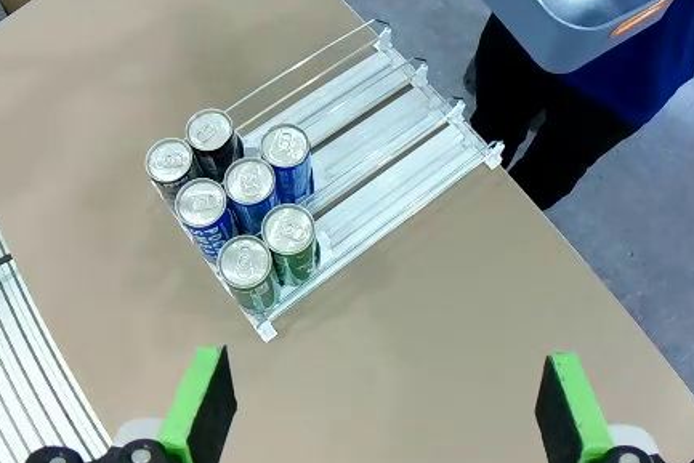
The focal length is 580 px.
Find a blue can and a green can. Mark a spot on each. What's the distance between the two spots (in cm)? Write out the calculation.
Blue can: at (250, 181), depth ~ 56.1 cm
Green can: at (289, 228), depth ~ 54.8 cm
Difference in the image plane ~ 6.1 cm
Depth difference = 56.1 - 54.8 = 1.3 cm
Total distance = sqrt(difference in the image plane**2 + depth difference**2) = sqrt(6.1**2 + 1.3**2) = 6.2 cm
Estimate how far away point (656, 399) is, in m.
0.644
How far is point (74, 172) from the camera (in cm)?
70.0
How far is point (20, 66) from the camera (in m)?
0.755
